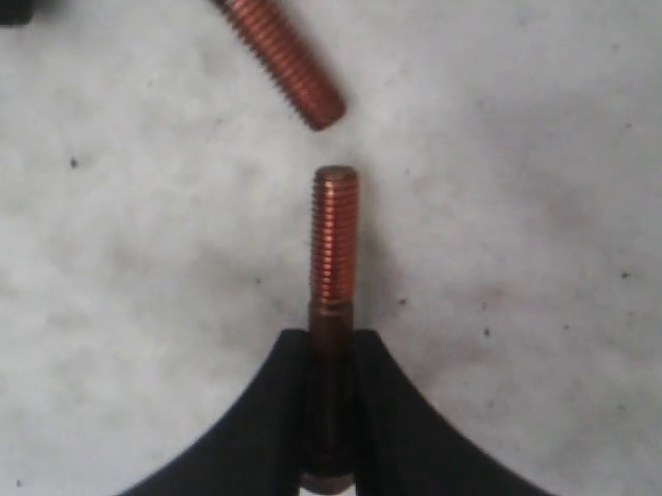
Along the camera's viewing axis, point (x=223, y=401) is 15.1 cm out.
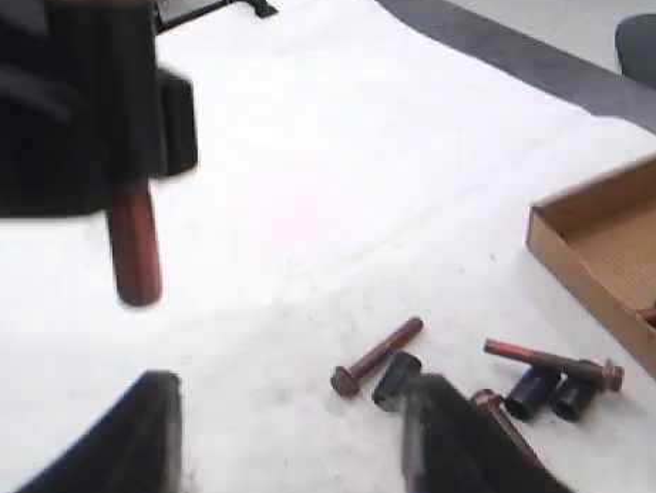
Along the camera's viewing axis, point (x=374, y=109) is 62.2 cm out.
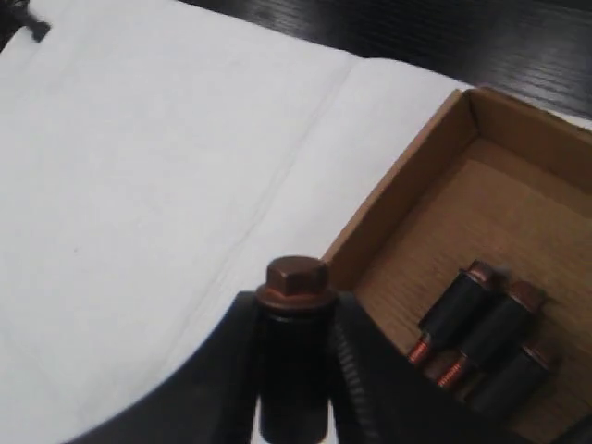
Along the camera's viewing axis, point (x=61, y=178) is 39.5 cm out.
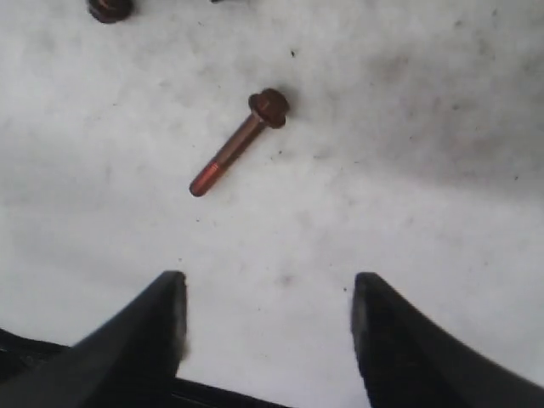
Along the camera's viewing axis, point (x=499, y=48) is 16.5 cm out.
